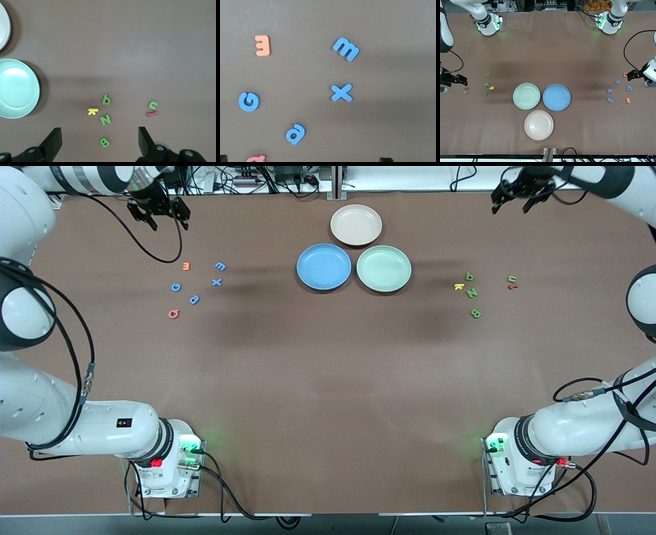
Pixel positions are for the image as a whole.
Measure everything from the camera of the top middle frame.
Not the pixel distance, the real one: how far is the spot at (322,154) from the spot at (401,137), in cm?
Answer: Best guess: 13.6 cm.
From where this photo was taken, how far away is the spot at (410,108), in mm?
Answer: Looks like 427 mm.
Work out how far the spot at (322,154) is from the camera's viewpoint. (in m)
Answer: Depth: 0.437 m.
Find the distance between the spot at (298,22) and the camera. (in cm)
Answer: 40.1 cm.
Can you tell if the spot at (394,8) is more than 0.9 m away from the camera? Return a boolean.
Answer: False
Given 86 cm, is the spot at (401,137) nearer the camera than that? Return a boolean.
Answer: True
